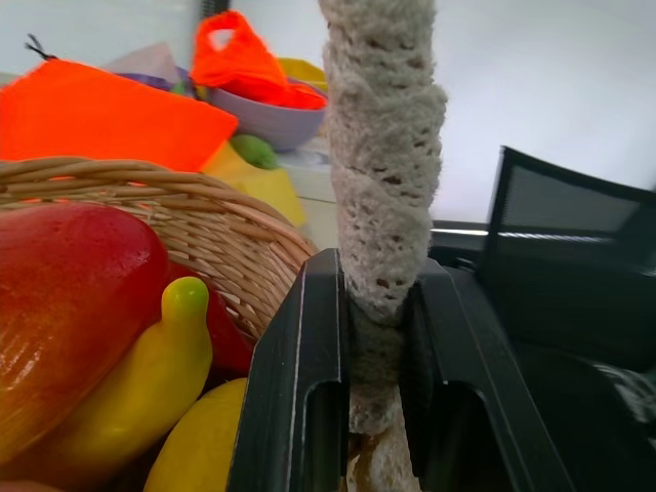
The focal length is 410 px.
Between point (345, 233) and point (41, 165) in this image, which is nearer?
point (345, 233)

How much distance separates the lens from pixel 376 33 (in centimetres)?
5.8

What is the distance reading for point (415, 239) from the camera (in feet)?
0.211

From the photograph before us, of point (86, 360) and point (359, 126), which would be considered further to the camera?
point (86, 360)

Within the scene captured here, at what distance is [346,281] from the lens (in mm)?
70

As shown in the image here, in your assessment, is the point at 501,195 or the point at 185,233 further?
the point at 501,195

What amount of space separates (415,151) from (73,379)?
0.110 meters

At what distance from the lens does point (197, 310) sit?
131 mm

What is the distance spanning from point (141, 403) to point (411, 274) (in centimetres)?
10.2

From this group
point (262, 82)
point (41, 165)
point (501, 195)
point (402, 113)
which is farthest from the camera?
point (501, 195)

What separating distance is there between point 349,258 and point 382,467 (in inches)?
1.93

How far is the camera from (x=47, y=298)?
110 millimetres

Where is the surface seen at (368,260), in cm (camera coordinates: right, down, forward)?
(0.7, 0.3, 6.6)

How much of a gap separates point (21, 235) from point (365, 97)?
113 mm

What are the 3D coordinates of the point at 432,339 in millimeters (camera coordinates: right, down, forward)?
(16, 14, 60)

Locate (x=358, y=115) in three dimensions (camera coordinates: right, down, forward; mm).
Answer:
(5, -20, 62)

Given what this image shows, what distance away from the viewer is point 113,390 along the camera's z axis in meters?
0.124

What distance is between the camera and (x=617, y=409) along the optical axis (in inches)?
32.45

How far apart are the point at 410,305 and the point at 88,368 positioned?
9.8 cm

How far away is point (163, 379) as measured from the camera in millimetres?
128

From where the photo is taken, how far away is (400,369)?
73mm

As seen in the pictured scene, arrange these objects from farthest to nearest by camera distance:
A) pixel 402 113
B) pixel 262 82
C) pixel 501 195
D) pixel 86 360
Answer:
pixel 501 195
pixel 262 82
pixel 86 360
pixel 402 113

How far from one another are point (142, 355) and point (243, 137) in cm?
30.2
